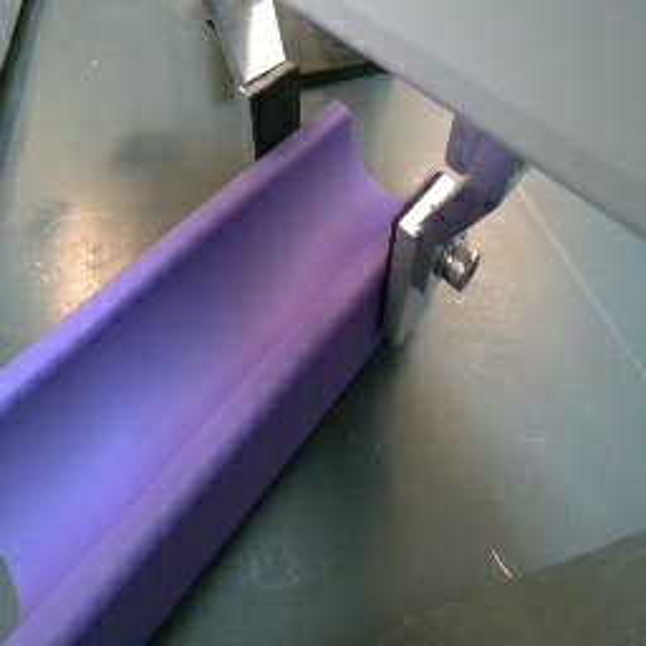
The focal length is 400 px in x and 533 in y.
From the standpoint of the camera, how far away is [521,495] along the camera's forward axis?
4.71 inches

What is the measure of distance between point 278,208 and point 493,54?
102 millimetres

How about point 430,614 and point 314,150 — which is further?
point 314,150

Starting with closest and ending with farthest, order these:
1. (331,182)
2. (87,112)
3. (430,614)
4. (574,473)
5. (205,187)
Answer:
(430,614)
(574,473)
(331,182)
(205,187)
(87,112)

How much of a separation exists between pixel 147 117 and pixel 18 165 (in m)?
0.066

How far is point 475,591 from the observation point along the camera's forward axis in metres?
0.108

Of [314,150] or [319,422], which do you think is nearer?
[319,422]

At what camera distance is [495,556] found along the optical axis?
11.2 cm

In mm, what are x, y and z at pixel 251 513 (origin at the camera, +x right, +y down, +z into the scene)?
(-19, 43, 118)

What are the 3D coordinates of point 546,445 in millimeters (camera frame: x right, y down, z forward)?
(75, 30, 127)

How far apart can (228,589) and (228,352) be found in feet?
0.180

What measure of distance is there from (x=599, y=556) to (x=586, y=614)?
0.021m

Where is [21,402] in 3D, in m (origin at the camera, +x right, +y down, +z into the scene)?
(-0.085, 0.017, 0.112)

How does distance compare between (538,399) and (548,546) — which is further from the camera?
(538,399)

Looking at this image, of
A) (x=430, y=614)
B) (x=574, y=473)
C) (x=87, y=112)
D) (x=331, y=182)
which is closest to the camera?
(x=430, y=614)

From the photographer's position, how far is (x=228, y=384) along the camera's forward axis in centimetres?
13.0

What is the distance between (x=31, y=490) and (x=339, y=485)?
0.295 ft

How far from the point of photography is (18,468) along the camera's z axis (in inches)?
4.43

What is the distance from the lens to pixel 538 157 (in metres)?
0.063

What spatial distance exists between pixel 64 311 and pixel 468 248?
0.495 feet

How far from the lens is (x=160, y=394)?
0.126m

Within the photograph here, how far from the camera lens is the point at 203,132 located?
0.682ft

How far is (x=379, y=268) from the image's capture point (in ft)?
0.419
